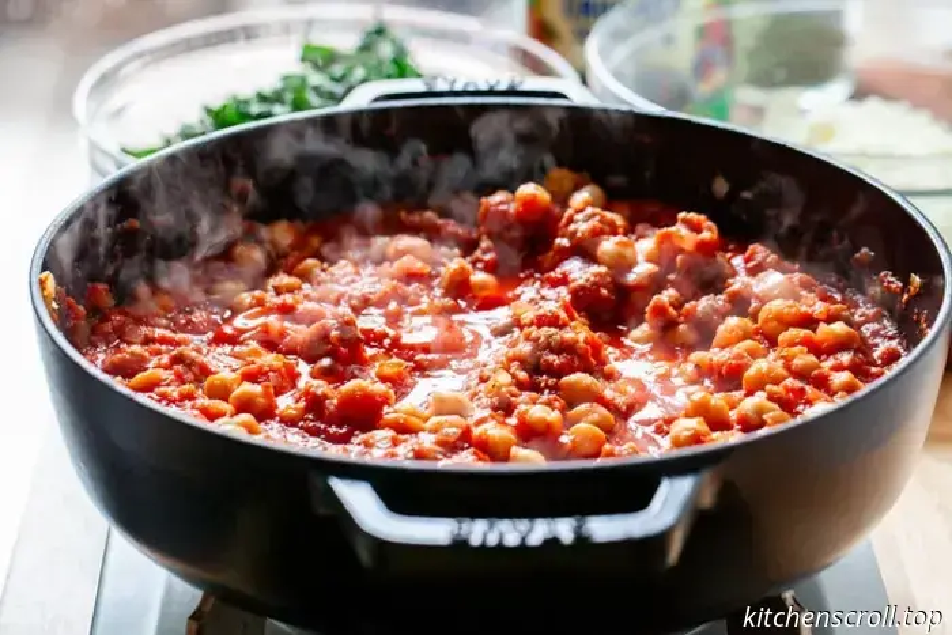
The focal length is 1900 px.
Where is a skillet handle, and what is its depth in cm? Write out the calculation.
Position in the image: (522, 535)
Endpoints: (348, 537), (688, 529)
Apparent span = √((688 - 348)² + (537 - 529)²) = 340 px
Real span ≈ 9.5 cm
Depth = focal length · real span / apparent span = 1900 · 9.5 / 340 = 53.1 cm
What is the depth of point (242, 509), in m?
0.55
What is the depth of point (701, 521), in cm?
54.2
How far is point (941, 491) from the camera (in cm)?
74.1
